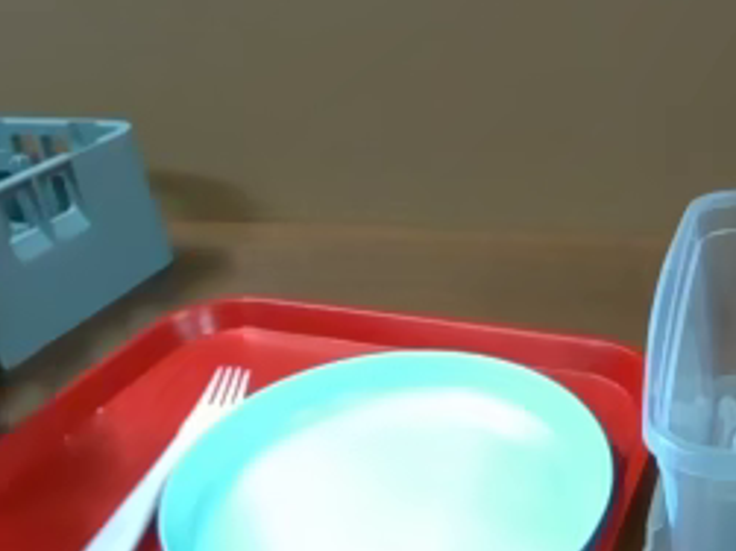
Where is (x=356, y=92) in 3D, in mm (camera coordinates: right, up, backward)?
(-7, 124, -645)

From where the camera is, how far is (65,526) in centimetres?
42.1

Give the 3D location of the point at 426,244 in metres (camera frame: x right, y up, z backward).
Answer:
(0.040, 0.021, -0.638)

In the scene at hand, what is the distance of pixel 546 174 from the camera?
2.024ft

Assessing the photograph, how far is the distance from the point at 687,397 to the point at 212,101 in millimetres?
464

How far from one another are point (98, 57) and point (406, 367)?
1.274 feet

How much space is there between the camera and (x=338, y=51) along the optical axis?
2.086ft

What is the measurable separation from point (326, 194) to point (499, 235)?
5.28 inches

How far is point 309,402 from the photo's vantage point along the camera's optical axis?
1.519ft

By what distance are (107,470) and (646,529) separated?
0.812ft

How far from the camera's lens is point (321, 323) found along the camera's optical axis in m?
0.543

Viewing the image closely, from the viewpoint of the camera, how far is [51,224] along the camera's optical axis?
1.777ft

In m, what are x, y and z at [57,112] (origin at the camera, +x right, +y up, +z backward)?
(-0.242, 0.128, -0.756)

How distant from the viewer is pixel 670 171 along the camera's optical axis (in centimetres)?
58.4

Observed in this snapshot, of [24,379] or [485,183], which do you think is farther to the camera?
[485,183]

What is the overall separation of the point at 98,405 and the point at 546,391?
0.771 feet

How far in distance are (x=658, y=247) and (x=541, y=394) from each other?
0.196m

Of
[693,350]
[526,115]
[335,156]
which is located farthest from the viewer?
[335,156]

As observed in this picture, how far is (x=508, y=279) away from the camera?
0.574 m

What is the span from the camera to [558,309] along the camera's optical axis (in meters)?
0.534

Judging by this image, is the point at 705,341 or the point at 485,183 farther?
the point at 485,183

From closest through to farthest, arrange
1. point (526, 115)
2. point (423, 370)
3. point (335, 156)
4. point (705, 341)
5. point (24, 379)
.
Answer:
point (705, 341) → point (423, 370) → point (24, 379) → point (526, 115) → point (335, 156)

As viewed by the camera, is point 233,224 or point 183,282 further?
point 233,224
